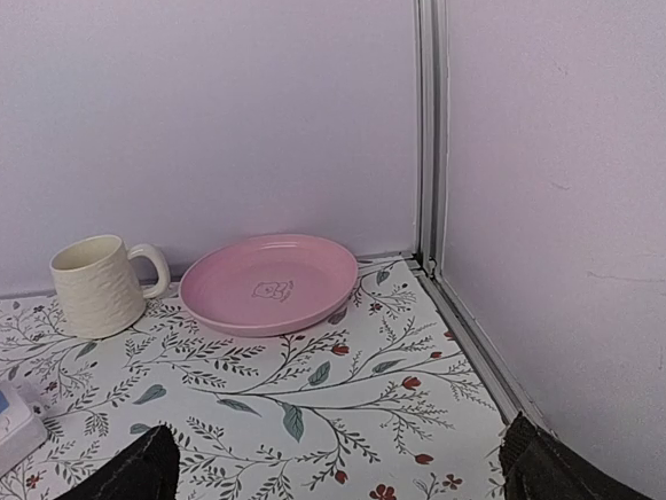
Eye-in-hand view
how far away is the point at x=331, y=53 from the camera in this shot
approx. 42.6 centimeters

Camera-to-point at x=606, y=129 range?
approx. 19.9 centimeters

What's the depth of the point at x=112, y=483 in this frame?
approx. 6.4 centimeters

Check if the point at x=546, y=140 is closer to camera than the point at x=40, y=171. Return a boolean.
true

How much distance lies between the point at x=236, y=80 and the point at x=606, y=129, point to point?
approx. 38.6 centimeters

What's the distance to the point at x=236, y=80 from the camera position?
approx. 42.4 centimeters

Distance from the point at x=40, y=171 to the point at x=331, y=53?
approx. 41.7 centimeters

